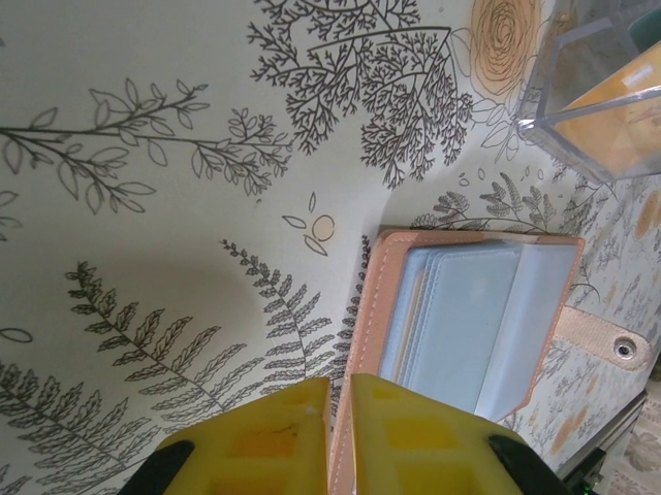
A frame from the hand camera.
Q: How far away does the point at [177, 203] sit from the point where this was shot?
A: Estimated at 81 mm.
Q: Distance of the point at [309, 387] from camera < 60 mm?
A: no
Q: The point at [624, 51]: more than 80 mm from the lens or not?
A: yes
